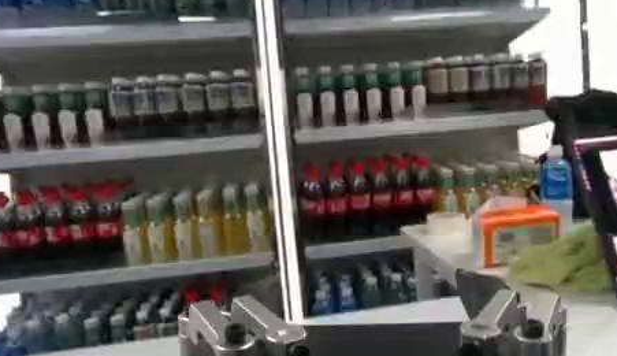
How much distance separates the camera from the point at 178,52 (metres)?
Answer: The point at 178,52 sits about 1.54 m away.
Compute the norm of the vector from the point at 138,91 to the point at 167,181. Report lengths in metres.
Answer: That's roughly 0.41 m.
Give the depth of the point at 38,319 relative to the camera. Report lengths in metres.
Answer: Close to 1.39 m.
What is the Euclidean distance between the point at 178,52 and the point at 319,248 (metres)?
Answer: That's roughly 0.79 m.
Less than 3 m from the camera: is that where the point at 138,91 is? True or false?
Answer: true
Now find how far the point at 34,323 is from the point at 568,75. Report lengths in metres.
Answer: It comes to 2.28 m.
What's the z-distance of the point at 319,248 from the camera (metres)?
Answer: About 1.37 m from the camera.
